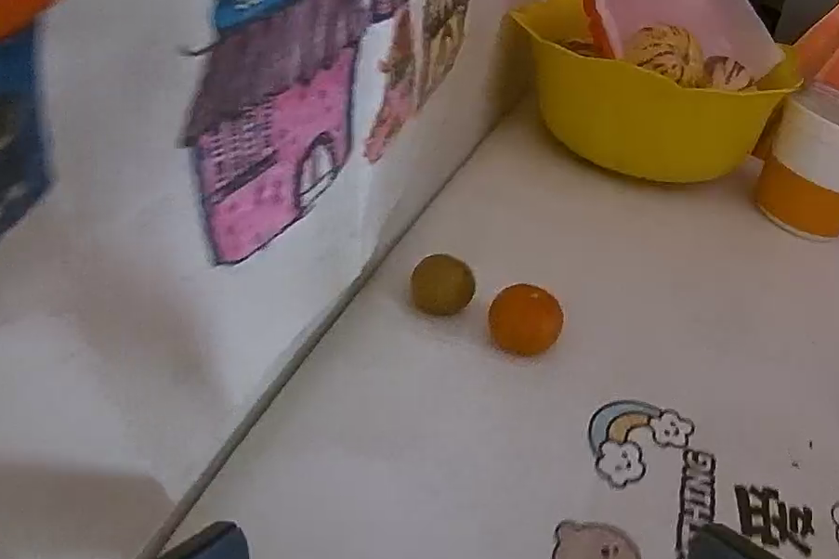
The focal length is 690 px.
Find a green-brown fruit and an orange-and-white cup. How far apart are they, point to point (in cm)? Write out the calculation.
Green-brown fruit: pixel (442, 282), depth ~ 30.7 cm
Orange-and-white cup: pixel (817, 164), depth ~ 43.3 cm
Gap in the image plane ~ 28.0 cm
Depth gap = 43.3 - 30.7 = 12.6 cm
Distance = sqrt(gap in the image plane**2 + depth gap**2) = sqrt(28.0**2 + 12.6**2) = 30.7 cm
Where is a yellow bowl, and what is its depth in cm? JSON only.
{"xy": [649, 109], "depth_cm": 40.3}
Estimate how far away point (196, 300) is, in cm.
17.2
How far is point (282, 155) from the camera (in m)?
0.191
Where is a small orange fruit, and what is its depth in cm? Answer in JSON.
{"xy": [526, 319], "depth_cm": 29.6}
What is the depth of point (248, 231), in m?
0.188
